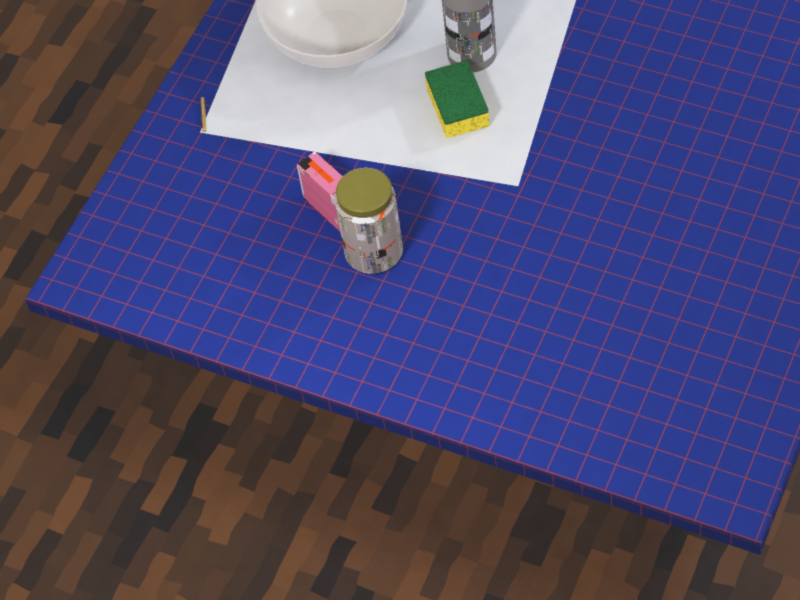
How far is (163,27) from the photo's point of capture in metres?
3.941

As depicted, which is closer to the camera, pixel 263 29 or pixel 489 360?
pixel 489 360

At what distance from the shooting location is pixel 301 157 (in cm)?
261.7

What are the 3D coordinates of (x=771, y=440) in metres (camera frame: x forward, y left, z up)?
(2.329, -0.414, -0.157)

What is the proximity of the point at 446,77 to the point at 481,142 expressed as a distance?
9.6 cm

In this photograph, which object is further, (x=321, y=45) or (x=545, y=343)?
(x=321, y=45)

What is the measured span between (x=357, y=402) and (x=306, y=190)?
29.9 cm

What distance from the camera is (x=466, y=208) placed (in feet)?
8.364

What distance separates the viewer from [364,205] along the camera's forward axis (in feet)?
7.895

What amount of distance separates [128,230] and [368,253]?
0.319m

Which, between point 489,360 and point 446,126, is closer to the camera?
point 489,360

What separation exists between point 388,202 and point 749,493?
0.528m

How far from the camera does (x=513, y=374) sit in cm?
240.8

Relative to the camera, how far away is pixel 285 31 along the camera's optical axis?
271.8cm

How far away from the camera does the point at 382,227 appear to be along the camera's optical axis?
7.979ft

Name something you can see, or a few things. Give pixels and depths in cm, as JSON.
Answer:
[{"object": "sponge", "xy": [457, 99], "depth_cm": 260.5}]

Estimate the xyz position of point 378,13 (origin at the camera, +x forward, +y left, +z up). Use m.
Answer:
(2.729, 0.028, 0.374)

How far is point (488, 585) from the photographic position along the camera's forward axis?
322.0 cm
